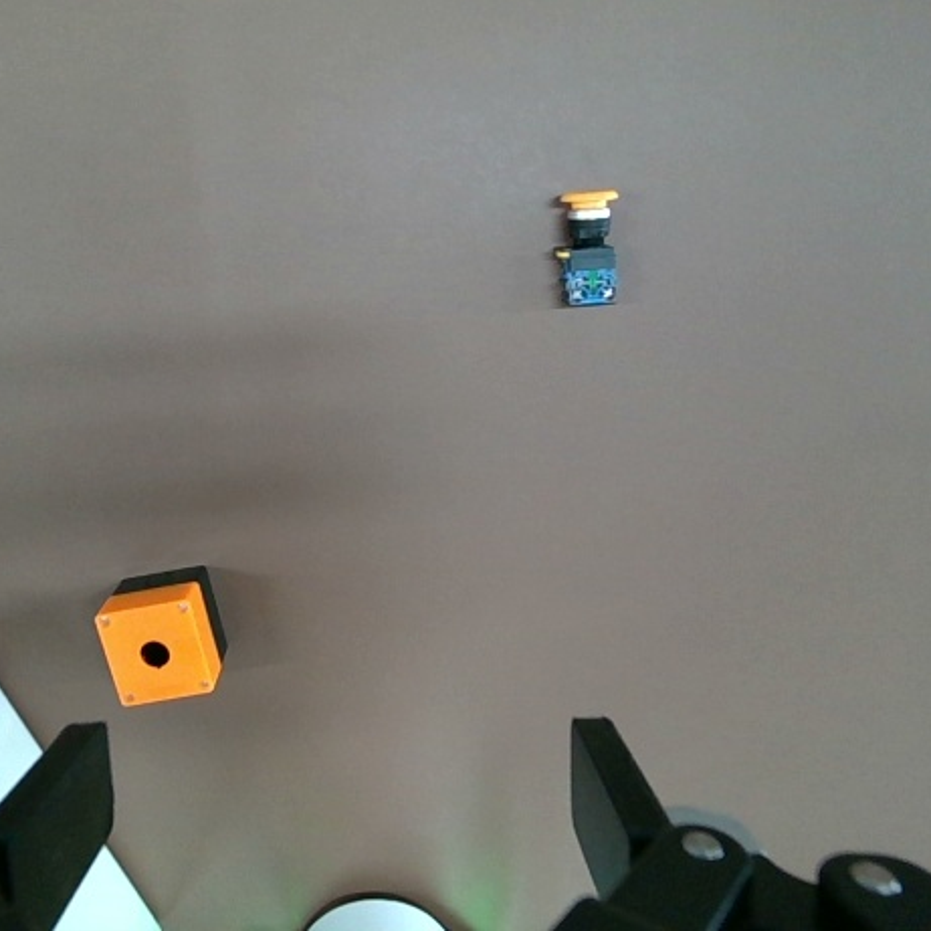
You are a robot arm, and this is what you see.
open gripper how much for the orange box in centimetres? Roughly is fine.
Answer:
Around 9 cm
